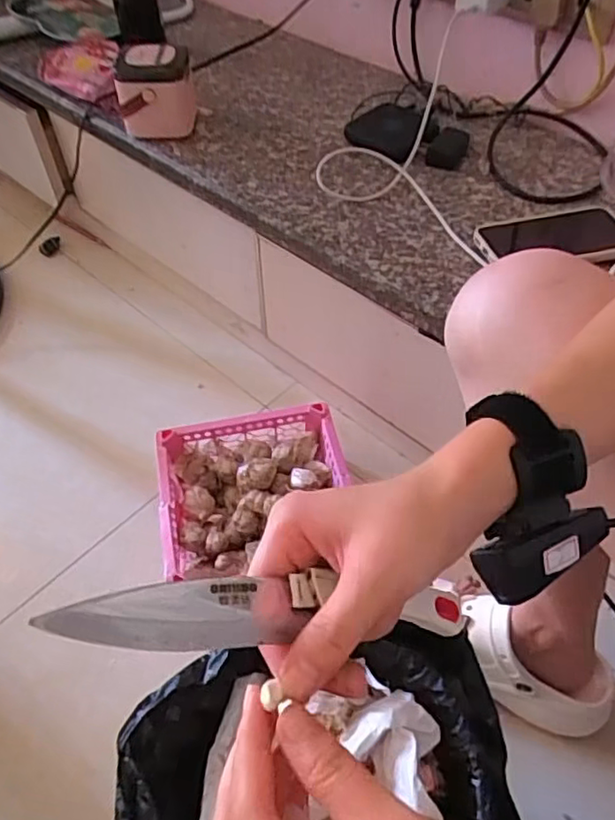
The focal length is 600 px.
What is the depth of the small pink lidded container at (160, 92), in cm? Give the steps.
Edges: (155, 44), (155, 140)
True span ≈ 12.4 cm
Span in pixels = 140 - 44 = 96 px
Depth = focal length · true span / span in pixels = 600 · 12.4 / 96 = 77.5 cm
